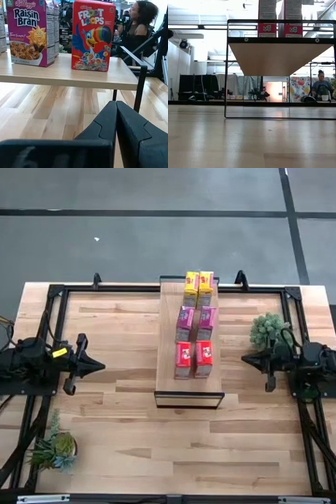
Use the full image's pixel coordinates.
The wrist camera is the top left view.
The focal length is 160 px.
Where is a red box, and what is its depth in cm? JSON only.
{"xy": [91, 35], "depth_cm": 28.8}
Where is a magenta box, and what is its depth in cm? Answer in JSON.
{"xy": [31, 31], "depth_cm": 27.4}
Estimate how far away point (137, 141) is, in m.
0.061
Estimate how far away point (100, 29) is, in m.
0.284
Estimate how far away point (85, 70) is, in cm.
31.9
